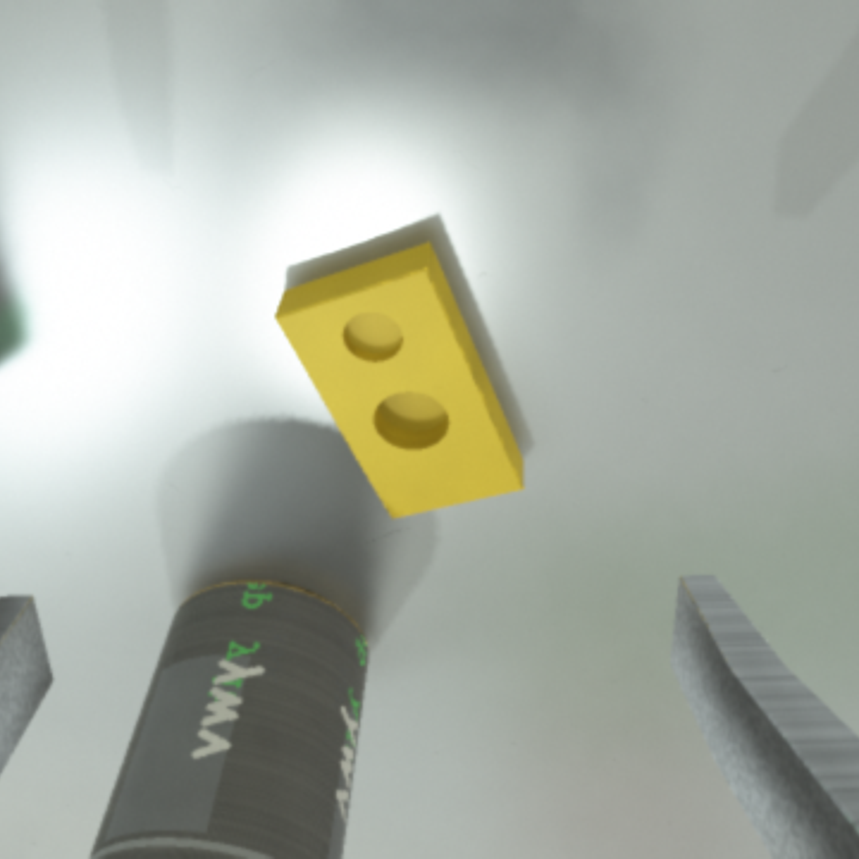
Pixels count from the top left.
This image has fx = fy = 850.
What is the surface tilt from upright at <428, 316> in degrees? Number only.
89

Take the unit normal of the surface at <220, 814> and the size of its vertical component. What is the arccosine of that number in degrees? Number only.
90

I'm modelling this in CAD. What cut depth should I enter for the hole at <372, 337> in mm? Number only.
4

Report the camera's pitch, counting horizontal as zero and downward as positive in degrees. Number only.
49

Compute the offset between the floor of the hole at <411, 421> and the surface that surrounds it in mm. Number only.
7

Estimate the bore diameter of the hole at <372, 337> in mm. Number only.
13

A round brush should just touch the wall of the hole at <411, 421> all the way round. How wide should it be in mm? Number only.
18

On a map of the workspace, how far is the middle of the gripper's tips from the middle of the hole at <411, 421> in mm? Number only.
10

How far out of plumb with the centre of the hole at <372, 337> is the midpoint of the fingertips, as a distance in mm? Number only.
16

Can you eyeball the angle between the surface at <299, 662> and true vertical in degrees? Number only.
0

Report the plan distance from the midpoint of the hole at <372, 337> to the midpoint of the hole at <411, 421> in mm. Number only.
25

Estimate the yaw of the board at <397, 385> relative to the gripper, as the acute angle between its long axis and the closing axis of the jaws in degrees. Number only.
69

